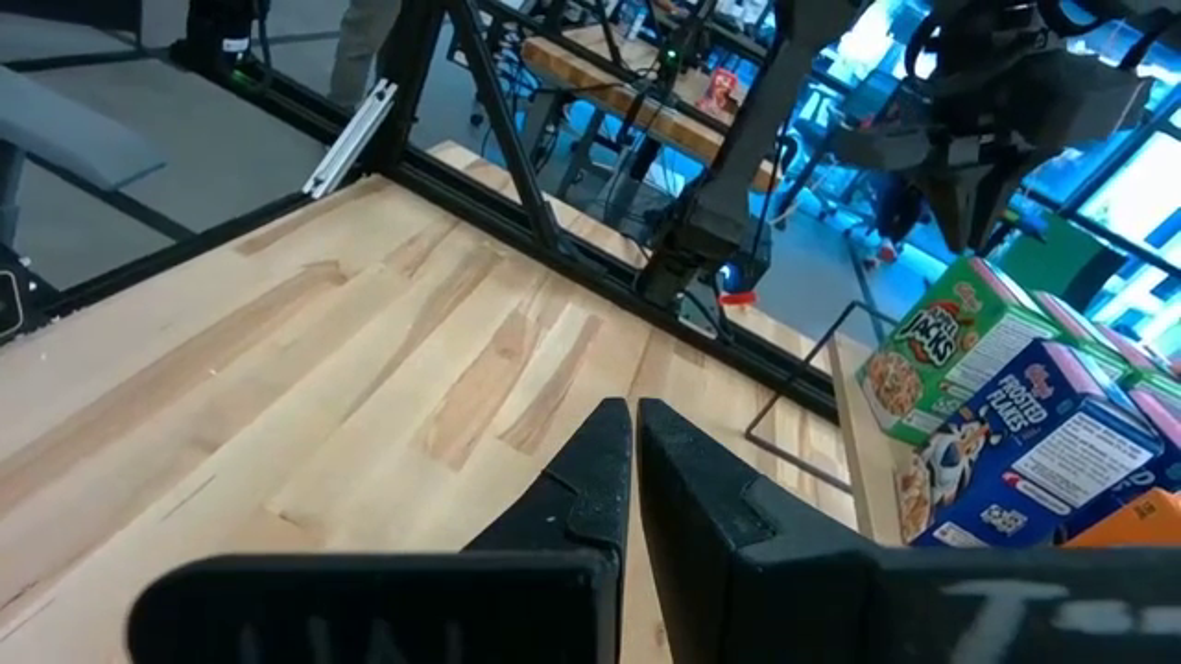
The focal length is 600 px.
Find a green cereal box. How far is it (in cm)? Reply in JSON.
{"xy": [973, 321], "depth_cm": 39.2}
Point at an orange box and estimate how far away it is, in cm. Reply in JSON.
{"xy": [1146, 522], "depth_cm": 22.6}
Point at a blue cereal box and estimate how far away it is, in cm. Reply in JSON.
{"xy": [1043, 441], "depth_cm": 28.7}
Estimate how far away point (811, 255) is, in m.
3.985
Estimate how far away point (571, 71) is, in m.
1.816
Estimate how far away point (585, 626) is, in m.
0.035
